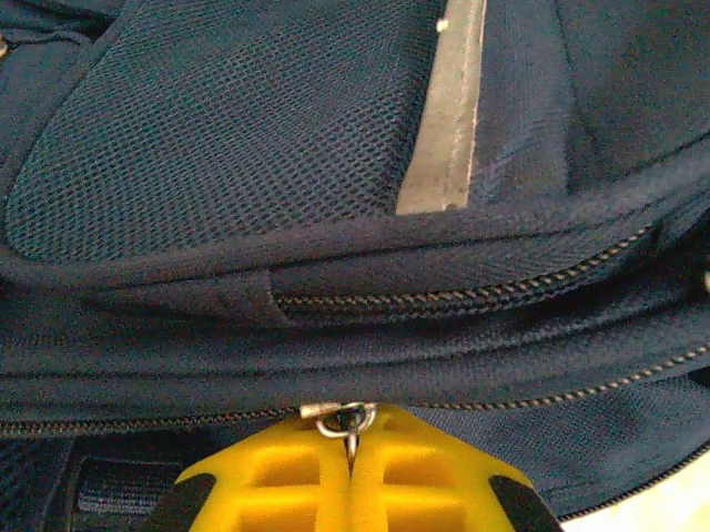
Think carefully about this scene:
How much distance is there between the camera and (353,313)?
0.251 feet

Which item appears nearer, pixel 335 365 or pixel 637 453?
pixel 335 365

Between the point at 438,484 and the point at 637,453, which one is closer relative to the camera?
the point at 438,484

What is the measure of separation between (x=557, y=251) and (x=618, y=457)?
0.267ft

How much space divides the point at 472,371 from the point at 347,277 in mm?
26

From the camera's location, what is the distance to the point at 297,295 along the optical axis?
0.075 m

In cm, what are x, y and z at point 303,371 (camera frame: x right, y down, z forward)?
(-0.8, 1.8, 7.6)

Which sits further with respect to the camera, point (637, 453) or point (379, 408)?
point (637, 453)

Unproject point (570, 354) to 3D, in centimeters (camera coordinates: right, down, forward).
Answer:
(3.7, 1.4, 7.2)

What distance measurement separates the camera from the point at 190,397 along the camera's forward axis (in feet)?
0.258

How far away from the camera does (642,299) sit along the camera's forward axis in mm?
73

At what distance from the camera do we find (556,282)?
0.233 feet

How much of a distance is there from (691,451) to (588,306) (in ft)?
0.279

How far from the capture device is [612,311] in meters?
0.073

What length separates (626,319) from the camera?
7.3cm

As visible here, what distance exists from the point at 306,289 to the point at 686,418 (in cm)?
10.4

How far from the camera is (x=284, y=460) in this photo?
2.83 inches

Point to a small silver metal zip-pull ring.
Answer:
(342,419)
